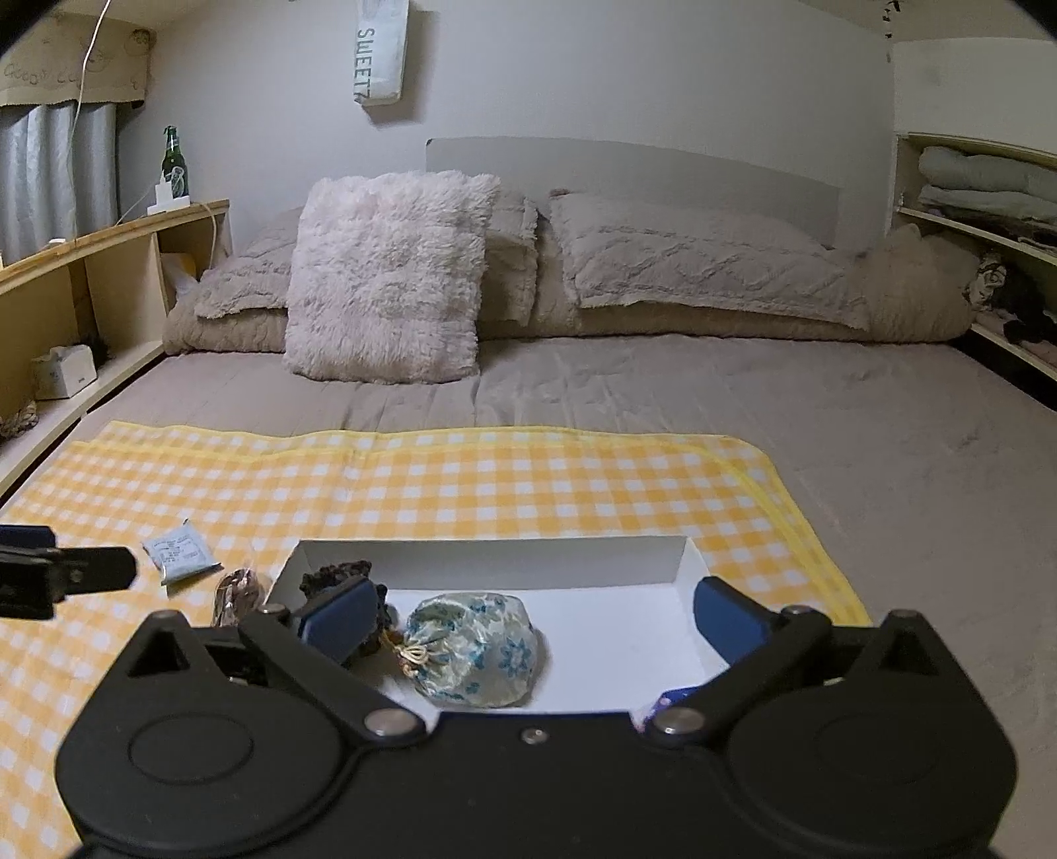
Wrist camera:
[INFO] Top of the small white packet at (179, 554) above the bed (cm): 3.3
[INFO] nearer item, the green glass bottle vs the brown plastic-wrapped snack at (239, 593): brown plastic-wrapped snack
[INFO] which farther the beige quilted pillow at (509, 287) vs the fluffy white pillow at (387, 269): beige quilted pillow
